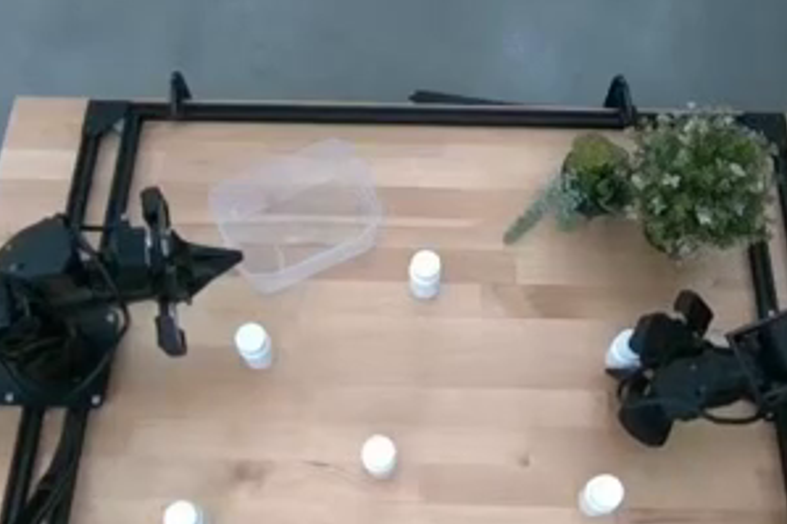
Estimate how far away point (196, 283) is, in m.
0.919
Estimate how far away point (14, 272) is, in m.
0.803
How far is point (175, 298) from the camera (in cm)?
89.1
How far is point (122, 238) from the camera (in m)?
0.835
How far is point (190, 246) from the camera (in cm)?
90.8
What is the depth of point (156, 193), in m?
0.911
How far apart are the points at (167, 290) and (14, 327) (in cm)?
15.3
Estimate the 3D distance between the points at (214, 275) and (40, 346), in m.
0.205
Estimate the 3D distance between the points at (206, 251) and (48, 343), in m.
0.201
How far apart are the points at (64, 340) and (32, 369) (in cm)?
5.1
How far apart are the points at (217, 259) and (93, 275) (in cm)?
12.8
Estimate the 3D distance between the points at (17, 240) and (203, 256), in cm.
18.6
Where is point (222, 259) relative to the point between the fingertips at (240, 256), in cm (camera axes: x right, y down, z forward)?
-1.8, 0.3, -1.1
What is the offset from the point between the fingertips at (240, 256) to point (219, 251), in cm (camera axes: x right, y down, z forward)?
-2.1, -0.6, -0.9
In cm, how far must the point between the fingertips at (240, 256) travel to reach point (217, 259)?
2.6
